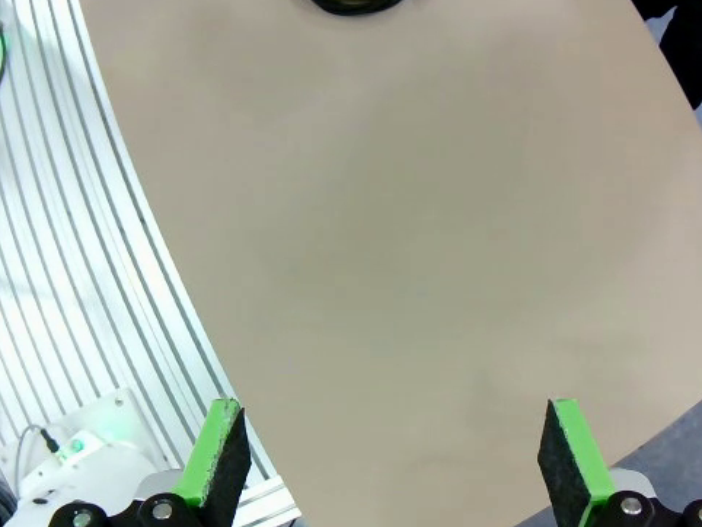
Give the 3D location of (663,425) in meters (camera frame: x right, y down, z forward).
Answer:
(0.343, 0.177, 0.493)

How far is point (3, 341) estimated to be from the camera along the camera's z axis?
60.1 cm

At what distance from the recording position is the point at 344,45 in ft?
1.649

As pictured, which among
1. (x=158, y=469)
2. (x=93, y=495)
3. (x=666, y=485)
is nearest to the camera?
(x=93, y=495)

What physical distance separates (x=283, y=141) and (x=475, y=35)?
0.231 meters

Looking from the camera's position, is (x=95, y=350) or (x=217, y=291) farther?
(x=95, y=350)

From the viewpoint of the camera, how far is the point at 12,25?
633 mm

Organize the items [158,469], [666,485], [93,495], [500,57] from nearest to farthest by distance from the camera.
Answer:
[93,495], [500,57], [158,469], [666,485]

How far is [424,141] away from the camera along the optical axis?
19.66 inches

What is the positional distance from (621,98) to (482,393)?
35.7 centimetres

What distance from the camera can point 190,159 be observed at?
0.485 metres

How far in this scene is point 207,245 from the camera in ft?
1.576

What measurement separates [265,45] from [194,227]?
0.195 metres

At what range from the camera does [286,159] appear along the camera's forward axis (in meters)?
0.491

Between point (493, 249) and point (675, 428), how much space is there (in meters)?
1.339

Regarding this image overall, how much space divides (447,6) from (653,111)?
260 mm

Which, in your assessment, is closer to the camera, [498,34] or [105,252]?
[498,34]

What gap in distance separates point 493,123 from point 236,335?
1.058 feet

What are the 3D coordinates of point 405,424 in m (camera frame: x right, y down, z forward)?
(0.051, 0.150, 0.478)

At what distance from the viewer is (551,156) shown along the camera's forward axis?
506 millimetres

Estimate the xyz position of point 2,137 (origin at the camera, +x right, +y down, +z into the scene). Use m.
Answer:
(-0.493, -0.181, 0.621)

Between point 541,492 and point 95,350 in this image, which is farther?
point 95,350

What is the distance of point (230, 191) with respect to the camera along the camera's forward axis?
1.592 feet
